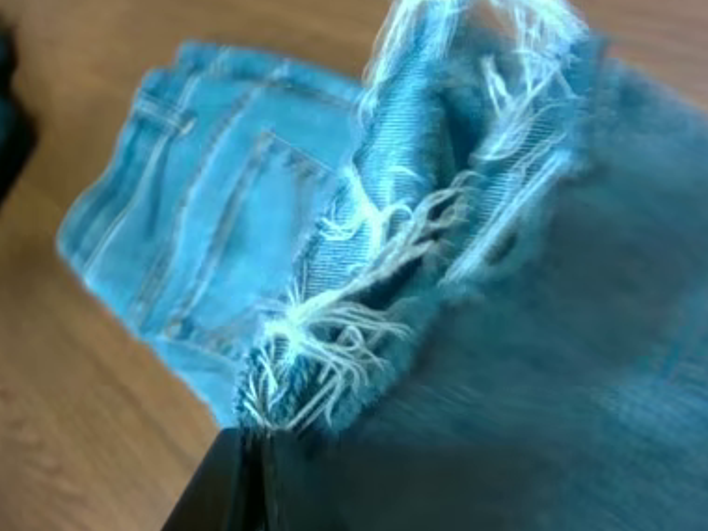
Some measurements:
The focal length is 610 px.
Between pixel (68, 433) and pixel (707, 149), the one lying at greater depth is pixel (68, 433).
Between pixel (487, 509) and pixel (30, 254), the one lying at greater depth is pixel (30, 254).
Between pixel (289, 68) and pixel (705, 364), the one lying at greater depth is pixel (289, 68).
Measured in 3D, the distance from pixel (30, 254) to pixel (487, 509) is 409 mm.
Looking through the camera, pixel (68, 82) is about 496 mm away.
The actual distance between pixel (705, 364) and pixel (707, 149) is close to 94 mm.
